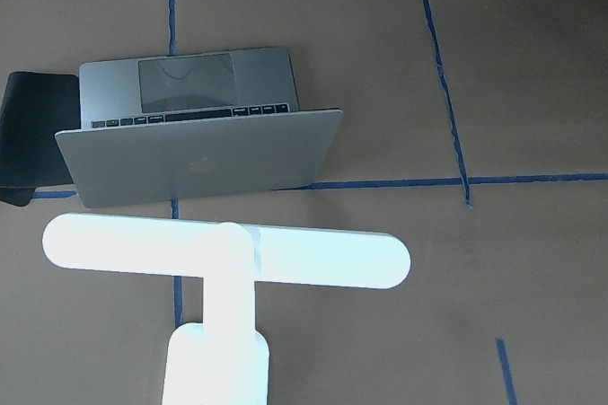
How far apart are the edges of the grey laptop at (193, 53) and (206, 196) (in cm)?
21.6
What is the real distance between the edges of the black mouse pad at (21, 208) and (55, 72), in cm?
19.9
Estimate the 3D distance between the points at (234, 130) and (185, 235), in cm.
21.5
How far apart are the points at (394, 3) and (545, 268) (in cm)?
43.8
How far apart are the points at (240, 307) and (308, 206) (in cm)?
41.7
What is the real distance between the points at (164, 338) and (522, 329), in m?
0.448
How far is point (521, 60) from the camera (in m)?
0.945
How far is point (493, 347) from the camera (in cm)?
76.7
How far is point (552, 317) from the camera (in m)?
0.785
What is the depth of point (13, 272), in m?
0.783
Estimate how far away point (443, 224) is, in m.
0.838
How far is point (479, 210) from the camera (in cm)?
84.4
